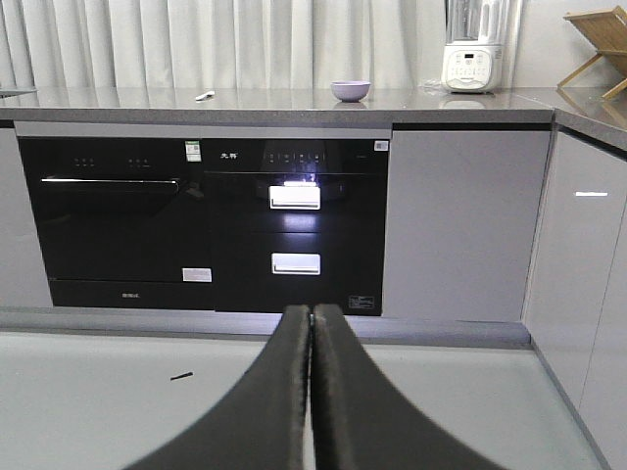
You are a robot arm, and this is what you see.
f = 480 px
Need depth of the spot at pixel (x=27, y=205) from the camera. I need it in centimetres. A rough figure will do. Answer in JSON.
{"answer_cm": 162}
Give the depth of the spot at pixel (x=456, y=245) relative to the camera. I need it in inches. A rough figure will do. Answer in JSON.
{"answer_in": 61}
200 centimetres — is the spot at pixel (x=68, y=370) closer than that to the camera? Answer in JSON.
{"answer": true}
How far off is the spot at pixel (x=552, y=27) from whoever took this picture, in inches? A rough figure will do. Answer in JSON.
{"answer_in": 74}
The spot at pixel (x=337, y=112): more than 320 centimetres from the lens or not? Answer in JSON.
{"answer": false}
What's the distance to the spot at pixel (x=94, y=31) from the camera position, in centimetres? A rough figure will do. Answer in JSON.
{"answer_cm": 204}
